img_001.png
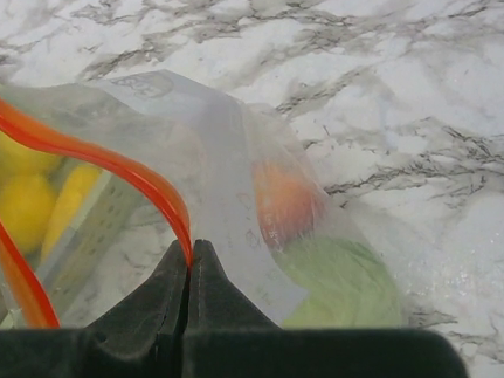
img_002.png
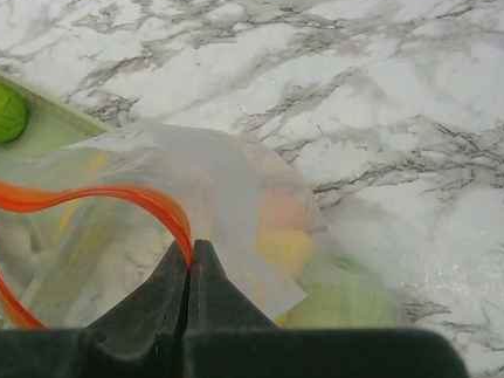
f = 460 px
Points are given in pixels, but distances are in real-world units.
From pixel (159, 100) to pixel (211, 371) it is 482 mm.
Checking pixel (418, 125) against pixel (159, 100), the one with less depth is pixel (418, 125).
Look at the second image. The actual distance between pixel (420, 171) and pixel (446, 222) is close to 48 mm.
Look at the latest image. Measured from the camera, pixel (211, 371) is 32 mm away.
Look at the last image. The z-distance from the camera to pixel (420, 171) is 399 mm.
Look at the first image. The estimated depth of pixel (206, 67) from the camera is 472 mm.
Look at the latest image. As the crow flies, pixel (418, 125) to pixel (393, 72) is 57 mm.
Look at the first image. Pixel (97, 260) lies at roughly 433 mm from the camera.
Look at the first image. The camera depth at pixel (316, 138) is 420 mm.
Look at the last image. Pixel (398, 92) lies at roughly 424 mm from the camera.
